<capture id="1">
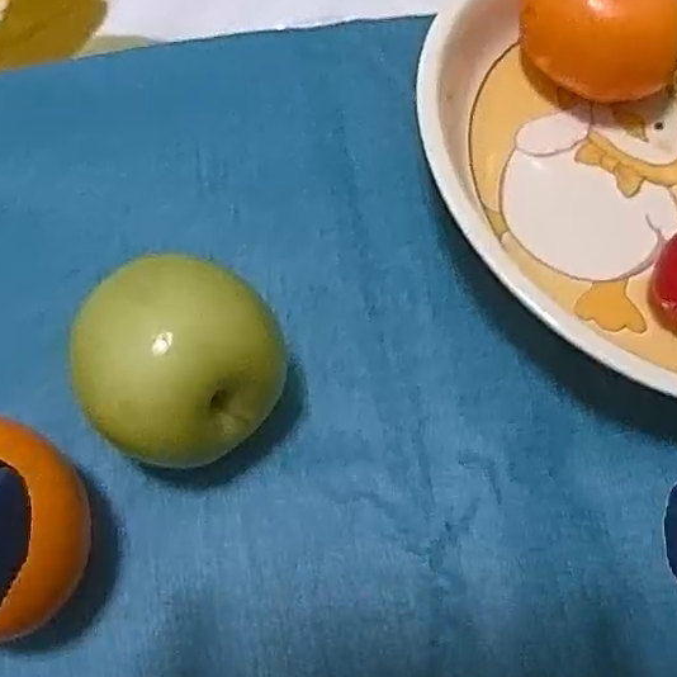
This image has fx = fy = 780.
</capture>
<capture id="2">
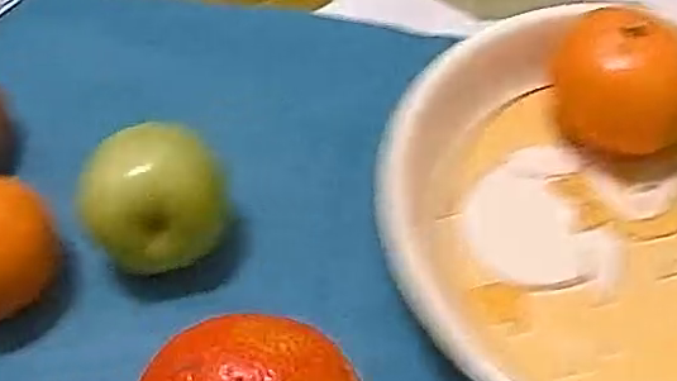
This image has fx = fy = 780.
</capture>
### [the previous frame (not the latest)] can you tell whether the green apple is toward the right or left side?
Left

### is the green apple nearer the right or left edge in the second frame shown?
Left

